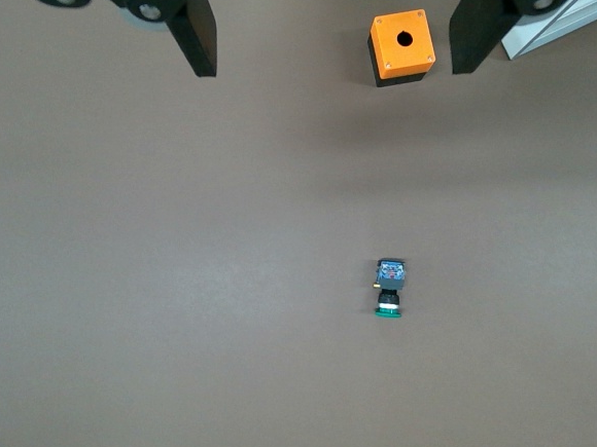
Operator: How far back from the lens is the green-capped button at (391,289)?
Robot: 55.1 centimeters.
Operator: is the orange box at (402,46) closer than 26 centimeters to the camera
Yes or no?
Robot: No.
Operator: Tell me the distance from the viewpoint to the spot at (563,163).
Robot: 58.9 centimeters.
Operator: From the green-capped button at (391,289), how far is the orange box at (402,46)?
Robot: 33.6 centimeters.
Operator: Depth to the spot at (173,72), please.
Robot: 60.1 centimeters.
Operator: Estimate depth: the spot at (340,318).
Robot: 57.4 centimeters.
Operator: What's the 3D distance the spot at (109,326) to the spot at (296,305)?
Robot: 26.9 centimeters.
